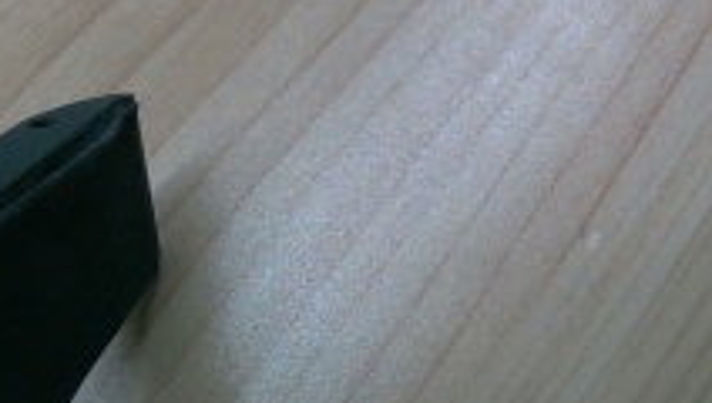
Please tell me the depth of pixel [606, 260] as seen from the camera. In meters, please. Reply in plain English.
In this image, the depth of pixel [606, 260] is roughly 0.096 m.
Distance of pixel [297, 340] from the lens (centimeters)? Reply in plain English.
Along the camera's viewing axis, pixel [297, 340] is 9.9 cm out.
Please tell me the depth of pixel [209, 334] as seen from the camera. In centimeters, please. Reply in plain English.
From the viewpoint of this photo, pixel [209, 334] is 10.0 cm away.
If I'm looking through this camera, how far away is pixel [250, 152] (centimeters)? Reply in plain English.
Seen from the camera, pixel [250, 152] lies at a depth of 10.7 cm.
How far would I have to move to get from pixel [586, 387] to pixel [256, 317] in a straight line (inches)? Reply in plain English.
The 3D distance between pixel [586, 387] and pixel [256, 317] comes to 1.7 in.
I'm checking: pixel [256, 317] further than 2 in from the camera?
Yes
